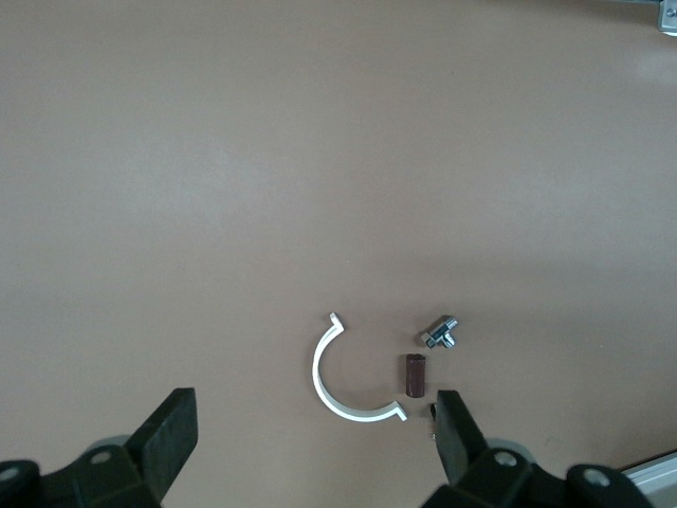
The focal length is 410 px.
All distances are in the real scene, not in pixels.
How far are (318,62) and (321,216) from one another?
225 millimetres

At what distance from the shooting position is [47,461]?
25.65 inches

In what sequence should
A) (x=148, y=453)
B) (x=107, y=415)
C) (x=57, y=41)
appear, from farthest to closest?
(x=107, y=415)
(x=57, y=41)
(x=148, y=453)

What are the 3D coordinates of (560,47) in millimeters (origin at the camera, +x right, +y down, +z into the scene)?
(325, -315, 605)

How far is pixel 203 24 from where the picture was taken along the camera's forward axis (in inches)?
23.29

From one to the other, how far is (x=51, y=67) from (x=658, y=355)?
1.033 meters

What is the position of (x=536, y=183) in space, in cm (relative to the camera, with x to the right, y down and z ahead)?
(29.8, -11.5, 62.4)

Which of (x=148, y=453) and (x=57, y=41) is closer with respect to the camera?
(x=148, y=453)

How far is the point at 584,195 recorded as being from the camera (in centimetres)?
62.8

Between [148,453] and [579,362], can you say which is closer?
[148,453]

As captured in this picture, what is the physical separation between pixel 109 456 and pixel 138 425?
641mm

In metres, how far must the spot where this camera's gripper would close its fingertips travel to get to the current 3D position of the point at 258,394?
0.521

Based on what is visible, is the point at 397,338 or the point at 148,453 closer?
the point at 148,453

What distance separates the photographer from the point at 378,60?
0.602 meters

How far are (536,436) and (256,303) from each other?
1.649 ft

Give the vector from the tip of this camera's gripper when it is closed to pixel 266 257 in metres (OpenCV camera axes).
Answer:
(-0.105, -0.063, 0.463)

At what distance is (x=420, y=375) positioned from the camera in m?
0.630

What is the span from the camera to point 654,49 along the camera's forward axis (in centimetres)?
60.8

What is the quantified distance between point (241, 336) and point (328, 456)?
241 mm

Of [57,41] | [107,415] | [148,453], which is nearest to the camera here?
[148,453]

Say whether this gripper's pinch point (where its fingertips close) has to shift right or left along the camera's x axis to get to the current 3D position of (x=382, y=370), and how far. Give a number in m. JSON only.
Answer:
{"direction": "right", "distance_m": 0.074}

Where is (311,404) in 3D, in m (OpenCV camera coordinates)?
(-0.048, 0.233, 0.651)

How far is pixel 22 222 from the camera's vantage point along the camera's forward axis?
0.615 meters

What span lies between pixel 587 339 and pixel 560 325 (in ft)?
0.170

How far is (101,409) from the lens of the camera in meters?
0.645

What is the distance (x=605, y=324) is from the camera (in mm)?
649

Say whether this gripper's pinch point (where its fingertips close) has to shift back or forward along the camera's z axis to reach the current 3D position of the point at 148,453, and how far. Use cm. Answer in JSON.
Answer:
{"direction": "back", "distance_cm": 4.9}
